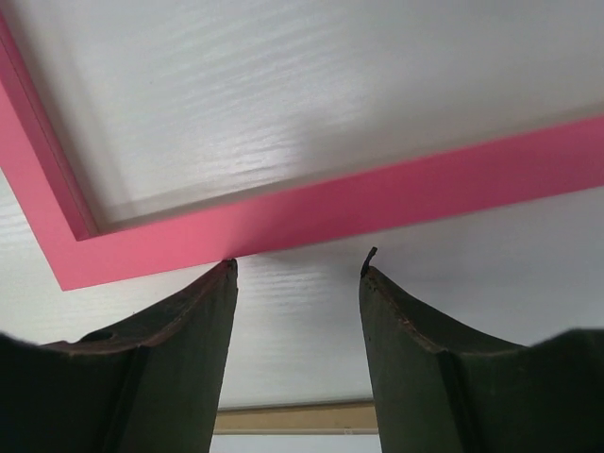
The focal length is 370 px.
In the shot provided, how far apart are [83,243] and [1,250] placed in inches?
2.41

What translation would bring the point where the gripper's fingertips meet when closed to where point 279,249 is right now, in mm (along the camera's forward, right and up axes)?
(3, -7, 8)

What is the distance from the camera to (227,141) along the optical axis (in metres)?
0.143

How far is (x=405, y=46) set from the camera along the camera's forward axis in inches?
4.70

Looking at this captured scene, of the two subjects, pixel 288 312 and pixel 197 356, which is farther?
pixel 288 312

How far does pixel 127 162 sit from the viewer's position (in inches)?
6.09

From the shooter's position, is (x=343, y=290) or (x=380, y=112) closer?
(x=380, y=112)

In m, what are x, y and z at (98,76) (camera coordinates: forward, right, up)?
(0.145, -0.081, 0.059)

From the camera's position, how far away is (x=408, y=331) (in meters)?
0.081

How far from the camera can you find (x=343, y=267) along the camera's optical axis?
0.490ft

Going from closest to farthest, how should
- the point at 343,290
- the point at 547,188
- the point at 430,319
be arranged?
the point at 430,319 → the point at 547,188 → the point at 343,290

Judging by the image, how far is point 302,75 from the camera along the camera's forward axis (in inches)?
5.07

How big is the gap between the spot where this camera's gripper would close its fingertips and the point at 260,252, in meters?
0.017

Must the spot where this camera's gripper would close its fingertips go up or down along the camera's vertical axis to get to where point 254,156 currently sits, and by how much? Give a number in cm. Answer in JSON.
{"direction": "up", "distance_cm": 4.5}

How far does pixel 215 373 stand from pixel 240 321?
5.3 centimetres

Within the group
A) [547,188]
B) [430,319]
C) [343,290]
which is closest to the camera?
[430,319]

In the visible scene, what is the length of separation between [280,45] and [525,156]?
3.58 inches

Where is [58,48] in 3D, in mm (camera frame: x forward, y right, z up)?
(144, -96, 70)

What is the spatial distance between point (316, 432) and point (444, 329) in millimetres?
128

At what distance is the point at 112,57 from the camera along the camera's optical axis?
141 millimetres

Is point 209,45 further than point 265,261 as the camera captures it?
No

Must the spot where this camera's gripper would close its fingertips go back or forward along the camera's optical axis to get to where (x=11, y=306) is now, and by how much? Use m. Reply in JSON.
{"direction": "forward", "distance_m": 0.050}

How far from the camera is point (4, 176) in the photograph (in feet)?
0.561

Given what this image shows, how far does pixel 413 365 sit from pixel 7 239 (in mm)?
204

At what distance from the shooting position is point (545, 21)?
11.0 cm

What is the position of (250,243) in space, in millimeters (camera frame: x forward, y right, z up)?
(152, -22, -7)
